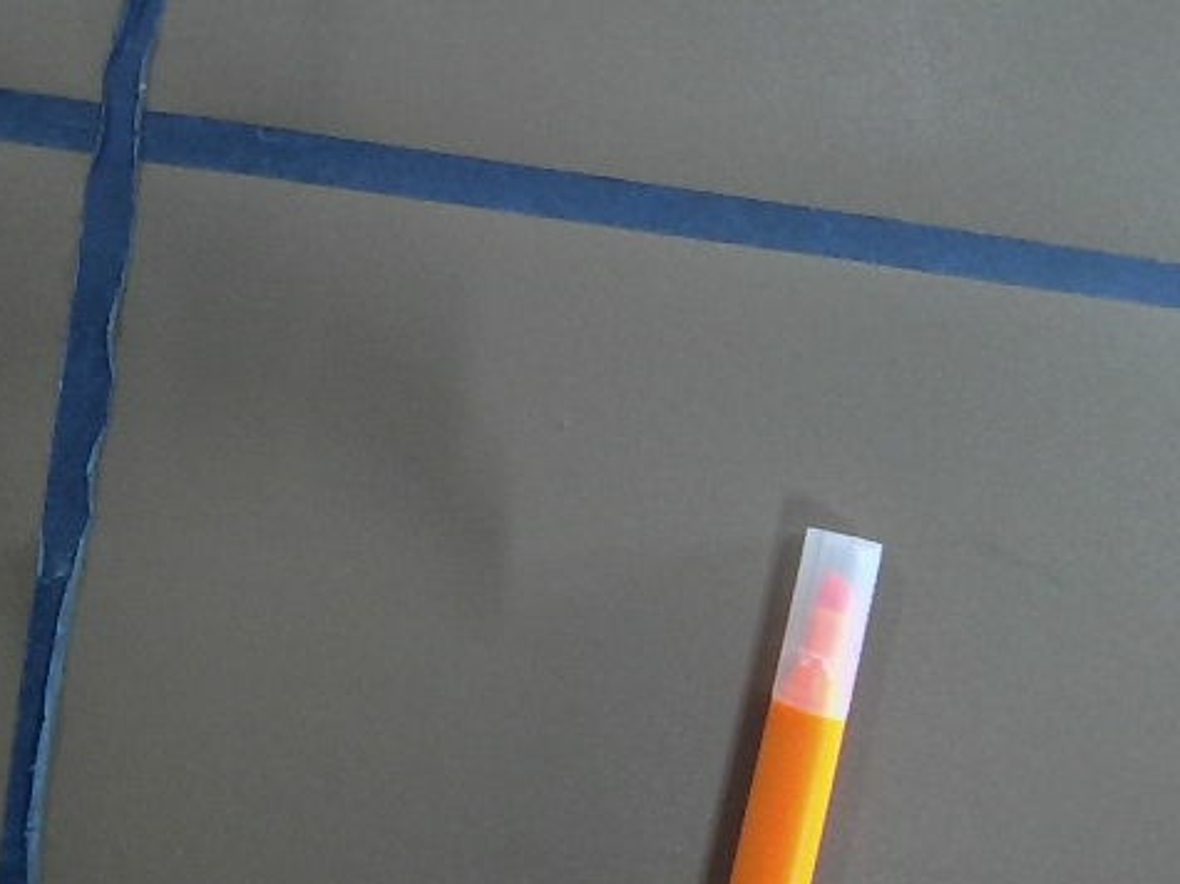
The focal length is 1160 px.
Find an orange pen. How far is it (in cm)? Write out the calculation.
Pixel: (796, 768)
Edge pixels: (761, 750), (836, 766)
Size in the image = √((836 - 761)² + (766 - 750)²) = 77 px
True size ≈ 1.5 cm
Depth = focal length × true size / size in the image = 1160 × 1.5 / 77 = 22.6 cm
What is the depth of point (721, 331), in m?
0.237
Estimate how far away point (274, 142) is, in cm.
22.3
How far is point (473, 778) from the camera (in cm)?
22.6
